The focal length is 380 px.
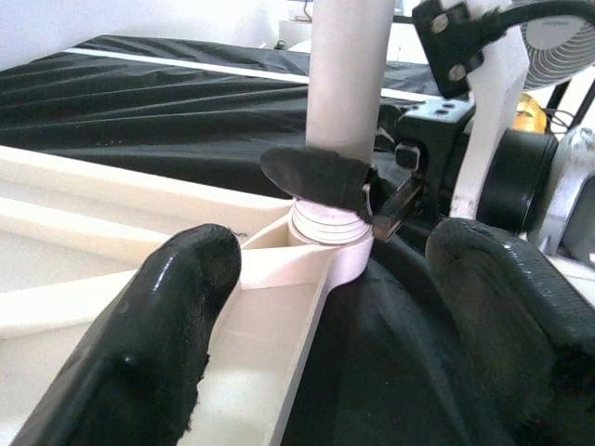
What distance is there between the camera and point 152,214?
306 millimetres

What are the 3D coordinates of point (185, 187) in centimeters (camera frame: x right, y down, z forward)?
(-8.9, -2.7, 29.5)

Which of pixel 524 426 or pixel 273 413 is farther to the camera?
pixel 273 413

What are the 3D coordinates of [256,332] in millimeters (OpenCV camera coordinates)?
(-24, 65, 216)

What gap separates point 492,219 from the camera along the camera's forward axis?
5.86 inches

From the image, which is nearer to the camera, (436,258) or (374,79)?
(436,258)

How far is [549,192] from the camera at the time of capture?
0.137 meters

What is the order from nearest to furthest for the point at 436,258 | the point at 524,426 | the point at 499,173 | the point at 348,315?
the point at 524,426 → the point at 436,258 → the point at 499,173 → the point at 348,315

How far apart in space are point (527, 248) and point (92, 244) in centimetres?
27.4

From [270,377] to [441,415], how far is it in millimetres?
94

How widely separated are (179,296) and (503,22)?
0.127m

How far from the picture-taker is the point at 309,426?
187mm

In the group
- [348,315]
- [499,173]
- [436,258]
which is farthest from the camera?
[348,315]

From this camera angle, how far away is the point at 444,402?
7.81 inches

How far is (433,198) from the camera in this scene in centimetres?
16.6

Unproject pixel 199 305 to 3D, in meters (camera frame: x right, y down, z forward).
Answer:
(-0.019, 0.017, 0.072)

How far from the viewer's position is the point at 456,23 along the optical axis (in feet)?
0.405

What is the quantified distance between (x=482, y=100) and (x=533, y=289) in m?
0.096

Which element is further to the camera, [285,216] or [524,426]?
[285,216]

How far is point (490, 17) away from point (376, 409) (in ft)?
0.611

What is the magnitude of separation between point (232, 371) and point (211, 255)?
13.9 cm

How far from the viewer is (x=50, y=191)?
0.333 metres

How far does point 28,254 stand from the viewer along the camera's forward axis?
0.264m
